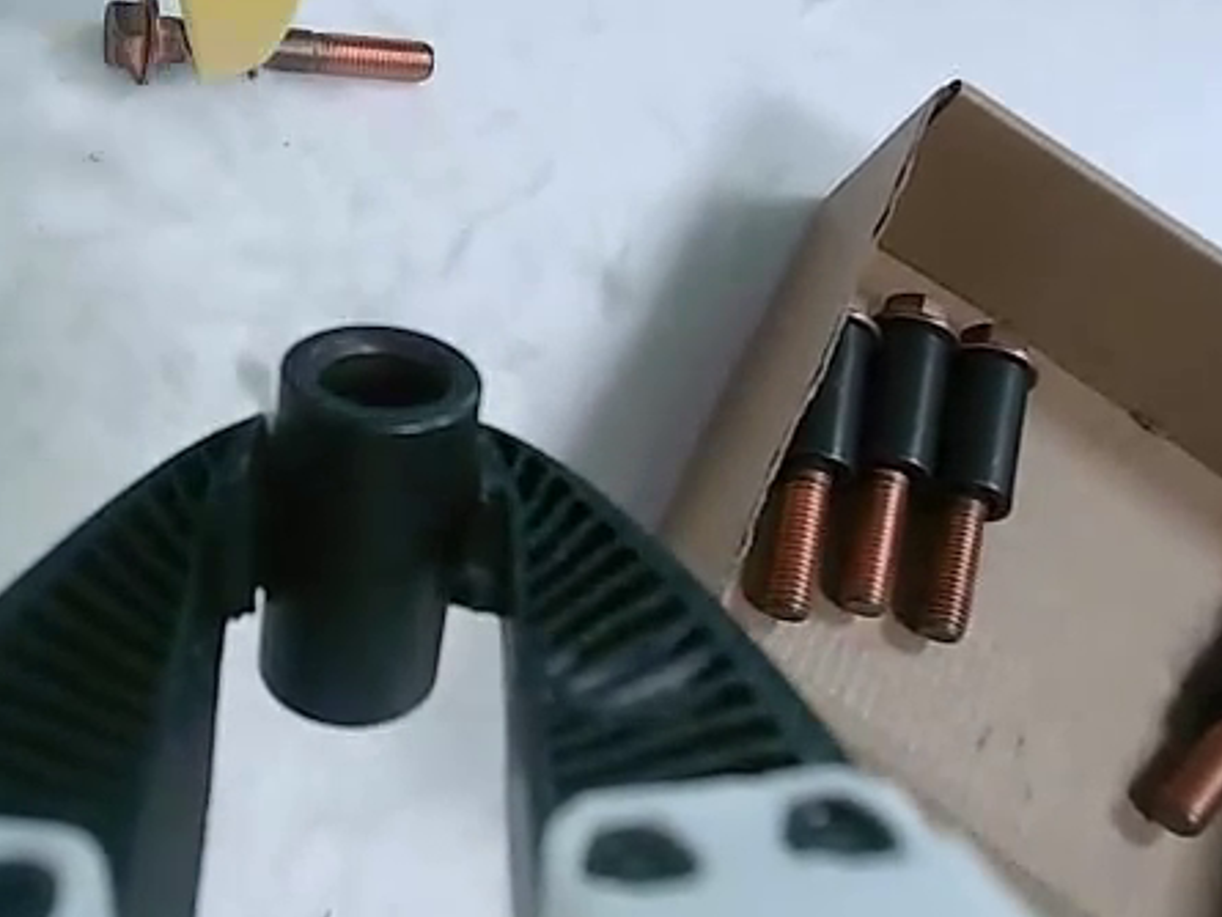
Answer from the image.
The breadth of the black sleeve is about 22 mm.
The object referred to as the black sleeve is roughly 43 mm long.
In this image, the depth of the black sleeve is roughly 122 mm.
